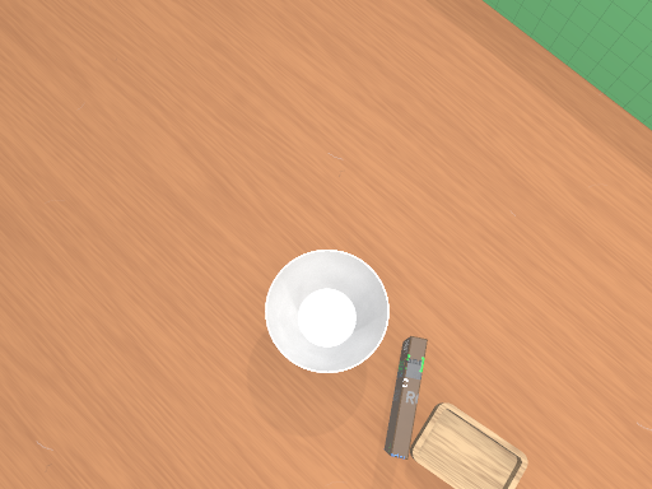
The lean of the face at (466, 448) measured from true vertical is 90 degrees.
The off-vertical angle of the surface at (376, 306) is 25 degrees.
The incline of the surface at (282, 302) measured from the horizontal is 64 degrees.
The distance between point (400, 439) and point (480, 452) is 7.6 cm.
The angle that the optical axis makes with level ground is 76 degrees.
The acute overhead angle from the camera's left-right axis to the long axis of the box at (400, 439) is 78 degrees.
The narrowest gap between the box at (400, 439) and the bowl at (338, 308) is 1.7 cm.
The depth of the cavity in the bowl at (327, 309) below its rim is 4.1 cm.
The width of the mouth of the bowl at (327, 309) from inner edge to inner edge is 8.3 cm.
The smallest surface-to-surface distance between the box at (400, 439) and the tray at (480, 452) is 0.7 cm.
